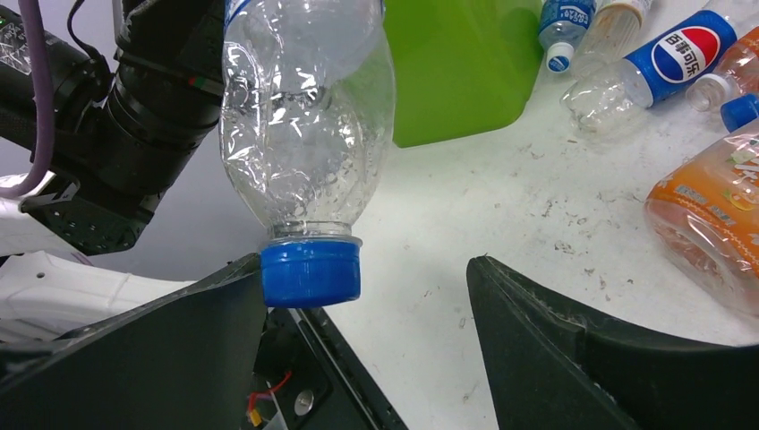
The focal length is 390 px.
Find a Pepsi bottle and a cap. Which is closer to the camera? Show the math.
Pepsi bottle: pixel (607, 98), depth ~ 38.3 cm
Cap: pixel (309, 268), depth ~ 10.7 cm
Compare the depths: 10.7 < 38.3
Answer: cap
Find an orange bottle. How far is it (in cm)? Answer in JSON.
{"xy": [702, 202], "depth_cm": 24.7}
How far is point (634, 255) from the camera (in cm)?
32.5
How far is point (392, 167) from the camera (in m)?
0.641
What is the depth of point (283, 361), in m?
0.494
